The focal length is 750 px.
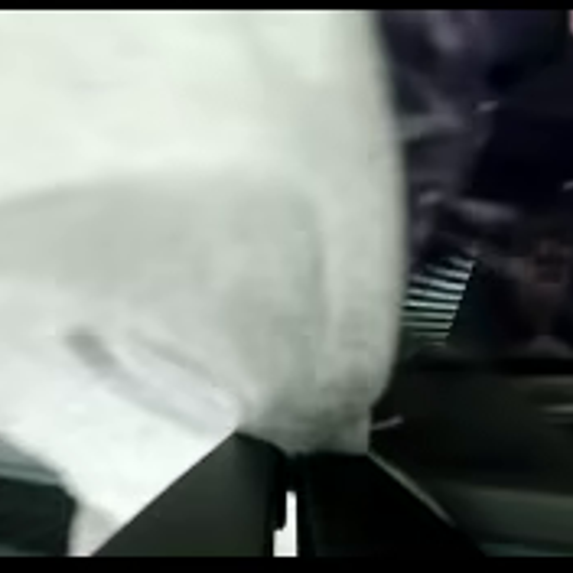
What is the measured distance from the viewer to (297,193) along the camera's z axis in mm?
153

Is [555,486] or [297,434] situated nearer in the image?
[297,434]

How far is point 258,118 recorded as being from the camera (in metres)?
0.144

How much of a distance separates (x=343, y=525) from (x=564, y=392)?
0.087m

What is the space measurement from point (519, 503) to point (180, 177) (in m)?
0.133

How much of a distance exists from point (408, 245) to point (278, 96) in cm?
4.0

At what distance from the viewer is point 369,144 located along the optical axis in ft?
0.454

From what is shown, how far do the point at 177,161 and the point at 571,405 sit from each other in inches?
4.16

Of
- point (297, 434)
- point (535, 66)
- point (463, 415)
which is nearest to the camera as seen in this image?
point (535, 66)

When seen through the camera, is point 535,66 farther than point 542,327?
No

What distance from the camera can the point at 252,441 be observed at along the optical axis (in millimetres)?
139

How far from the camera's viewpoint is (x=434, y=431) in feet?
0.662

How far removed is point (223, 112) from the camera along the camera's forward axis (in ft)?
0.480

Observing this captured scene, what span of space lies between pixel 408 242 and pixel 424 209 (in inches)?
0.40

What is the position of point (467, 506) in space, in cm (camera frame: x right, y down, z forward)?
(5.4, 6.6, 22.2)

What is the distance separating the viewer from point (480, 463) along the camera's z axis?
0.674 feet

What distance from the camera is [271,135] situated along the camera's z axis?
0.478 ft

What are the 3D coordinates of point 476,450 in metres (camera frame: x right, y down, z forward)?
(0.052, 0.045, 0.202)

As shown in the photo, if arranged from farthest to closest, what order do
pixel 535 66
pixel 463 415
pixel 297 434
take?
pixel 463 415 > pixel 297 434 > pixel 535 66

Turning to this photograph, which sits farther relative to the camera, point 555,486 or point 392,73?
point 555,486

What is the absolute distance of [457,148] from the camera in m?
0.130

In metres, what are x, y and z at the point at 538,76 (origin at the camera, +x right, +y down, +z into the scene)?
(0.038, -0.031, 0.115)

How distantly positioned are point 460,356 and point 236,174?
0.068 metres
